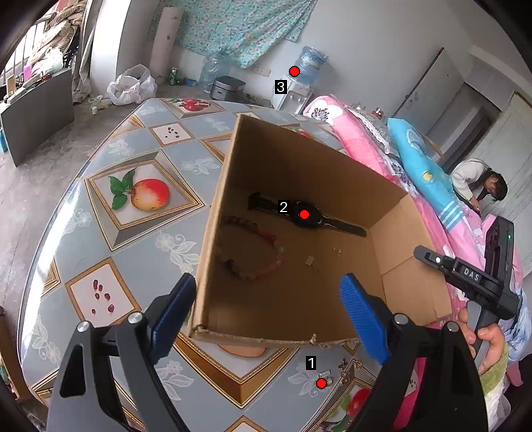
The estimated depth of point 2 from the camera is 28 cm.
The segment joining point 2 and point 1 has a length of 22 cm.
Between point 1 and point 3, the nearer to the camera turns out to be point 1.
